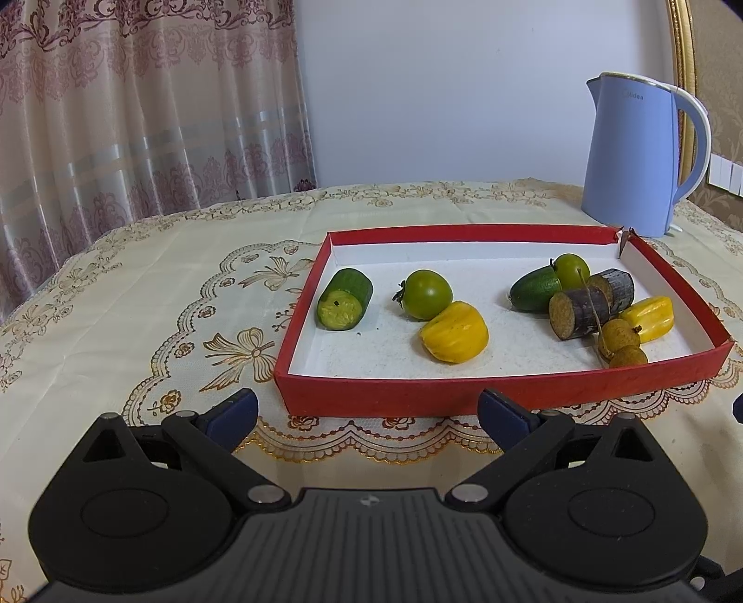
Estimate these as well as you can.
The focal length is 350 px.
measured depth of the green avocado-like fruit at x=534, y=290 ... 9.1 in.
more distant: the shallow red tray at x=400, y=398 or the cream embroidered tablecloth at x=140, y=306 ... The cream embroidered tablecloth.
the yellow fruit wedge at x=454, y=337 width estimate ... 1.6 in.
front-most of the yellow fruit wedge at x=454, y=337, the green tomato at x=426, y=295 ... The yellow fruit wedge.
